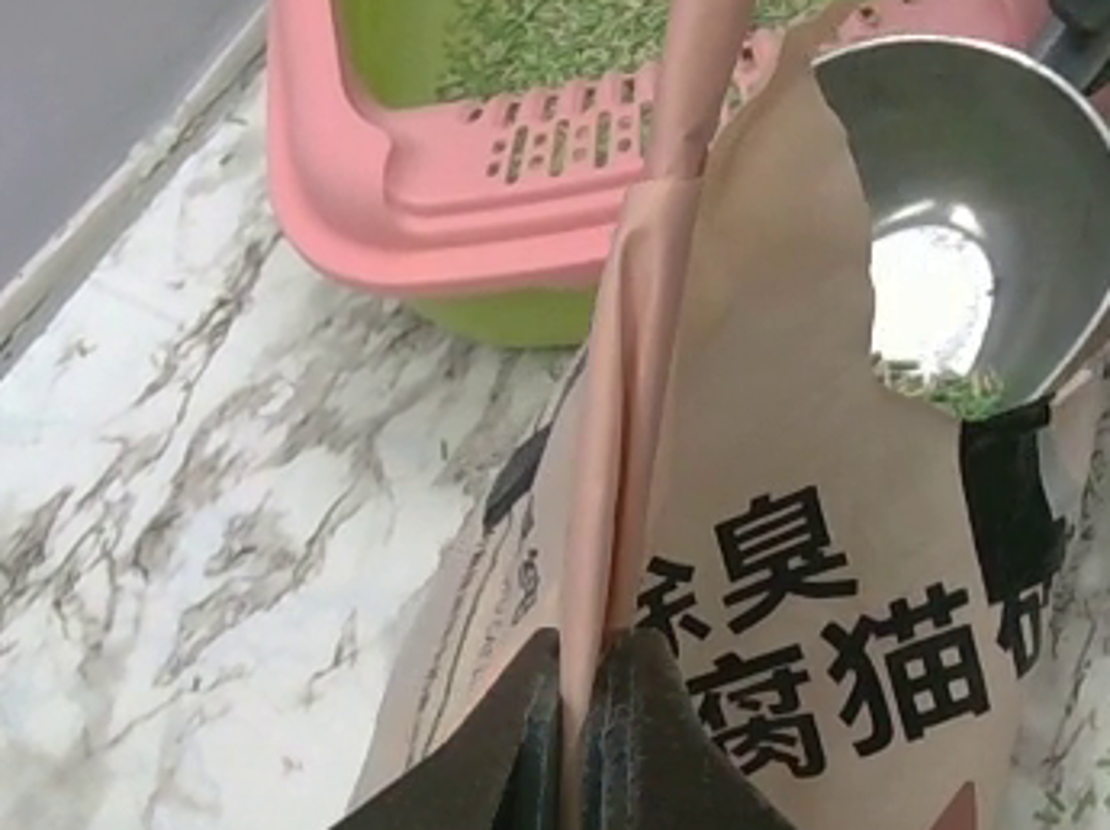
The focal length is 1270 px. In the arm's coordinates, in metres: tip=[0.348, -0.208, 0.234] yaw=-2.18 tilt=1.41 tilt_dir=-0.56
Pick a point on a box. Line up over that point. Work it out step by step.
Box: at (336, 101)
Going straight down, the gripper lands at: (591, 659)
Gap right in the image: about -0.117 m
Gap up in the image: about 0.234 m
Image right, in the arm's axes = (cos(yaw), sin(yaw)) = (cos(-2.18), sin(-2.18)) = (-0.572, -0.820)
Image up, in the arm's axes = (-sin(yaw), cos(yaw)) = (0.820, -0.572)
Move = gap right * image right + gap up * image up = -0.117 * (-0.572, -0.820) + 0.234 * (0.820, -0.572) = (0.259, -0.038) m
Target = tip + move = (0.348, -0.208) + (0.259, -0.038) = (0.607, -0.246) m
Distance to move = sqrt(0.259^2 + (-0.038)^2) = 0.262 m
Lined up already (within 0.02 m)? 0.262 >= 0.02, so no
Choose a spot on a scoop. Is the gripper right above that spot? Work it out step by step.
Scoop: at (963, 197)
Going straight down, the gripper lands at: (591, 659)
Gap right in the image: about 0.055 m
Gap up in the image: about 0.125 m
Image right, in the arm's axes = (cos(yaw), sin(yaw)) = (cos(-2.18), sin(-2.18)) = (-0.572, -0.820)
Image up, in the arm's axes = (-sin(yaw), cos(yaw)) = (0.820, -0.572)
Move = gap right * image right + gap up * image up = 0.055 * (-0.572, -0.820) + 0.125 * (0.820, -0.572) = (0.071, -0.117) m
Target = tip + move = (0.348, -0.208) + (0.071, -0.117) = (0.419, -0.325) m
Distance to move = sqrt(0.071^2 + (-0.117)^2) = 0.137 m
Lined up (within 0.02 m)? 0.137 >= 0.02, so no
